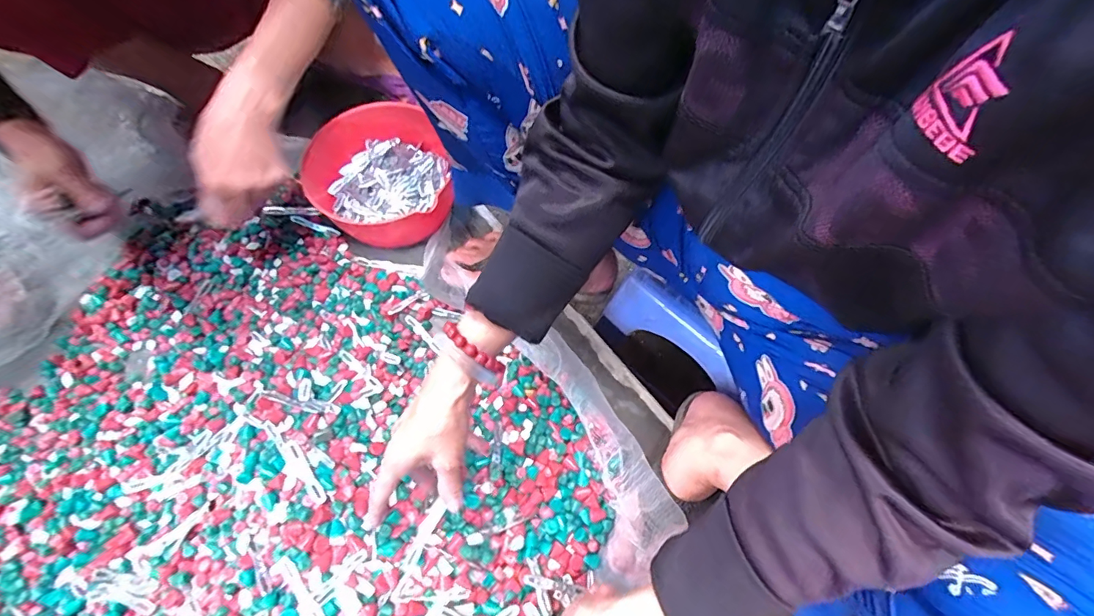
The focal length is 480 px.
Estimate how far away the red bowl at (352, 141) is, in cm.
60.9
